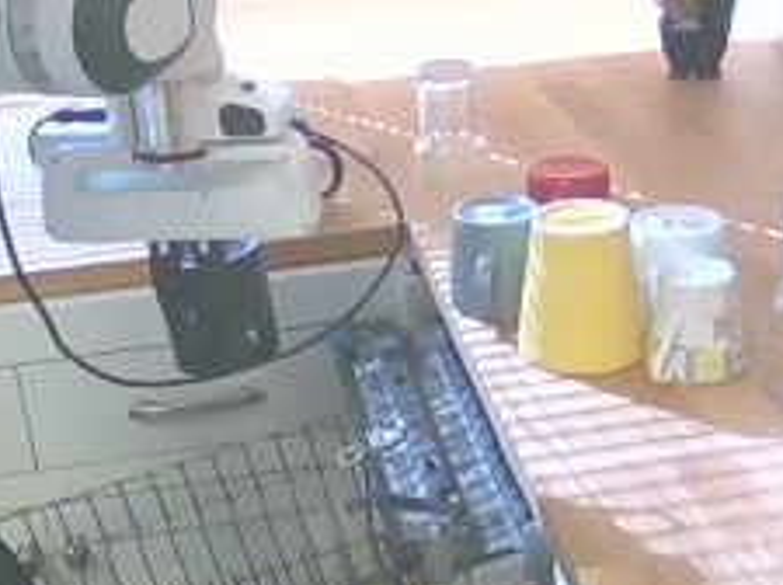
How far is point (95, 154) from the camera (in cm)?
95.6
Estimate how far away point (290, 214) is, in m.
0.96
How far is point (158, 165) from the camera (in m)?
0.94
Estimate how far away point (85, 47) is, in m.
0.81
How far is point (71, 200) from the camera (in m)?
0.97
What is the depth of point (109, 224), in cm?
97.6
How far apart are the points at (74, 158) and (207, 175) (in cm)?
9.4
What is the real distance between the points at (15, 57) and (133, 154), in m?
0.14
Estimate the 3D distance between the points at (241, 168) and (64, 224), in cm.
14.0
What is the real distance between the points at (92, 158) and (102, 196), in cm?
2.9
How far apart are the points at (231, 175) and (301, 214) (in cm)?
5.6
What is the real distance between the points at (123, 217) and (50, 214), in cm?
5.4
